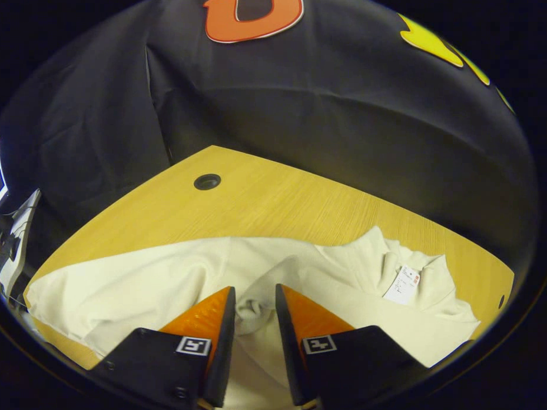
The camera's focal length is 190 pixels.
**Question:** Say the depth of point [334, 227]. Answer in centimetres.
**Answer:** 27.4

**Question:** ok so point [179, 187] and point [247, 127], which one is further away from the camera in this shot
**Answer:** point [247, 127]

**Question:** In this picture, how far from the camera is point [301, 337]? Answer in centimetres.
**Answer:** 7.2

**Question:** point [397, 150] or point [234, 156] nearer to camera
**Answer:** point [397, 150]

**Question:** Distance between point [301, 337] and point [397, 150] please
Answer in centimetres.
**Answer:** 33.3

